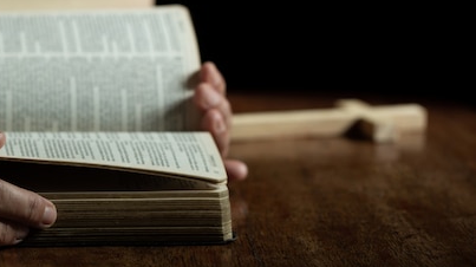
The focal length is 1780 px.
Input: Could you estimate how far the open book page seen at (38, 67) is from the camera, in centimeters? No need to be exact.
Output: The open book page seen at (38, 67) sits about 101cm away.
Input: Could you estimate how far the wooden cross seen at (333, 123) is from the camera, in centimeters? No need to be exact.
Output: The wooden cross seen at (333, 123) sits about 116cm away.
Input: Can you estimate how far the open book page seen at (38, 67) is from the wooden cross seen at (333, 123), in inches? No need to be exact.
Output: I'd say 10in.
